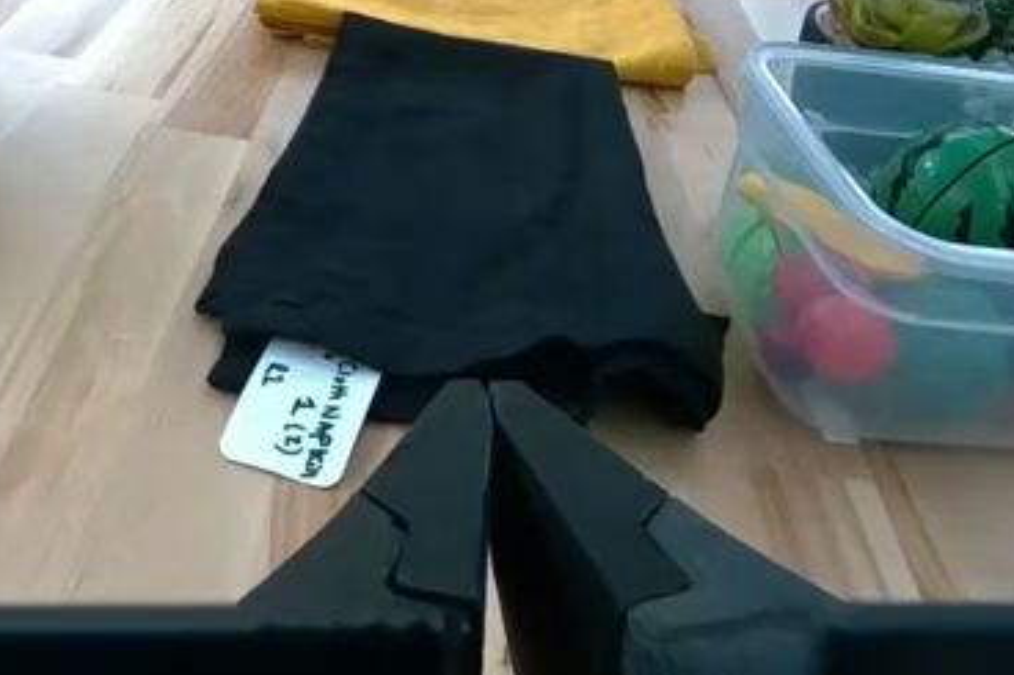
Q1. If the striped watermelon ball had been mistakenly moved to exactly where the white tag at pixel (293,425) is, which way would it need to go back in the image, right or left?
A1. right

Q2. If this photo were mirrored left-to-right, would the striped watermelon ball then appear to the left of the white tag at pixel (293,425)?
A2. yes

